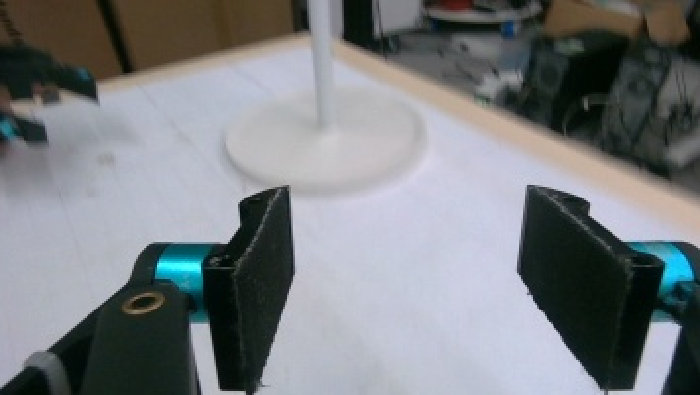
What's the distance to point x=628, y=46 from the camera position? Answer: 157.9 cm
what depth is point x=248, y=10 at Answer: 192.9 cm
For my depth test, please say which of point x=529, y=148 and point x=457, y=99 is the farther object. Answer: point x=457, y=99
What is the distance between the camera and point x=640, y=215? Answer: 34.2 cm
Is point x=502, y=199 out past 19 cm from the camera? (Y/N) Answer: Y
